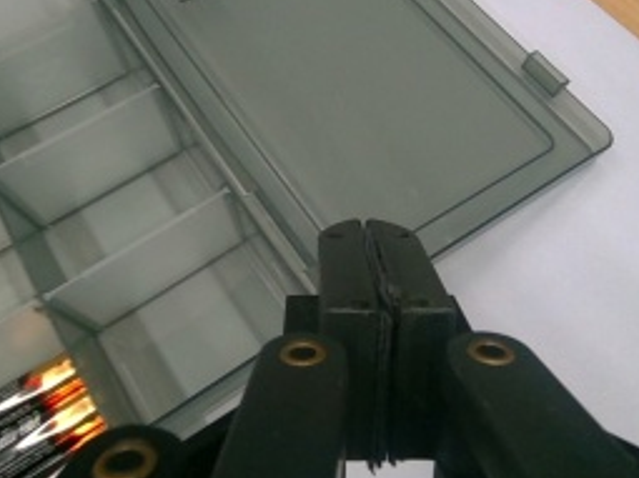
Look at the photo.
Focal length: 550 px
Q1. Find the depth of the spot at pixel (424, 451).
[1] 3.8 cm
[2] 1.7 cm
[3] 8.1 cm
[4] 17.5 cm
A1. [3] 8.1 cm

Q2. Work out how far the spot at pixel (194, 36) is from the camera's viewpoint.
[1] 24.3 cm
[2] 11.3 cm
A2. [1] 24.3 cm

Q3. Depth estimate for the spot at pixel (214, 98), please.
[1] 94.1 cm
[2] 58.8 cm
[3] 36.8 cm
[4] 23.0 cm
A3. [4] 23.0 cm

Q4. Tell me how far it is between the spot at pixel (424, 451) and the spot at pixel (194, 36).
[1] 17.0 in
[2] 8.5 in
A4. [2] 8.5 in

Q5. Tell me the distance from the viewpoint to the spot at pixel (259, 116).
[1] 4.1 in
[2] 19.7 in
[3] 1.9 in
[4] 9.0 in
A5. [4] 9.0 in

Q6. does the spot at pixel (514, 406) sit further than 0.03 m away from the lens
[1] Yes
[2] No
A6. [1] Yes

